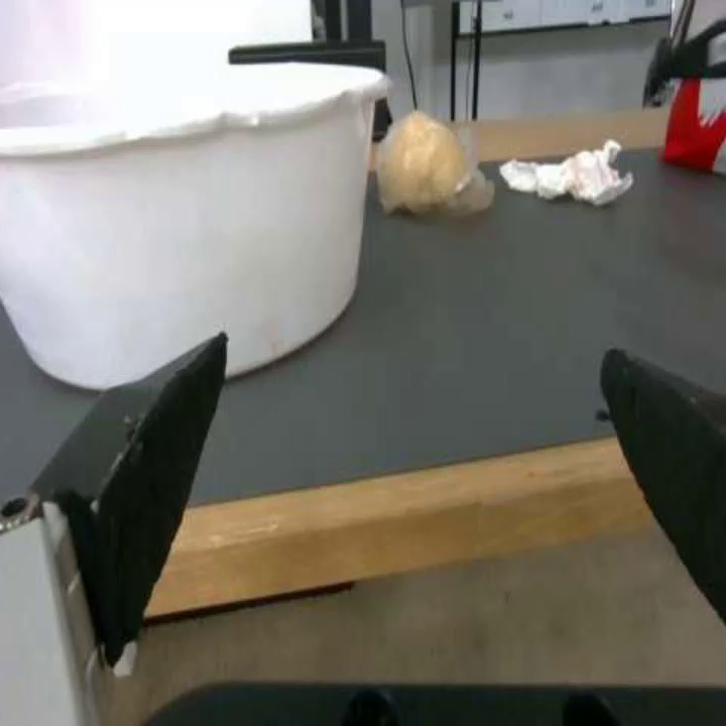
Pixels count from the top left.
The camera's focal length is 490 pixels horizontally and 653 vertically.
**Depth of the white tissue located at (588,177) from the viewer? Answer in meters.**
0.419 m.

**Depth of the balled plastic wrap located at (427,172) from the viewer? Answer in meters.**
0.397 m.

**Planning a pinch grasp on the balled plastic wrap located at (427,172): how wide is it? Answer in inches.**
3.1 in.

